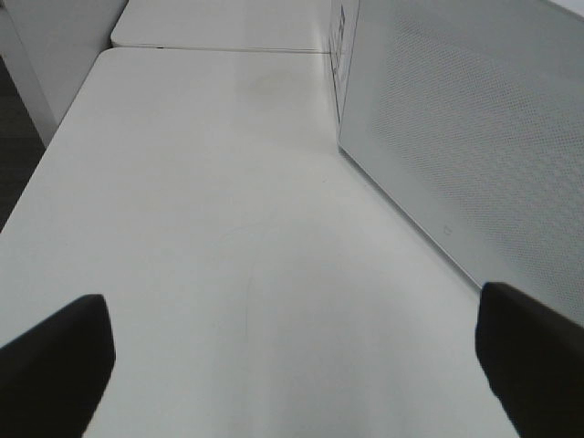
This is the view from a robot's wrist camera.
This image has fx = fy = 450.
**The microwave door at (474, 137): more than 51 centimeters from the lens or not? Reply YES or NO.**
NO

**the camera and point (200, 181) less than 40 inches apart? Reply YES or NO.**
YES

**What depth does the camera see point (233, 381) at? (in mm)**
353 millimeters

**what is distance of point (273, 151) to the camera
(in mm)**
541 millimeters

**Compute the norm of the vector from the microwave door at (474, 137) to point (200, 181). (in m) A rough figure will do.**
0.29 meters

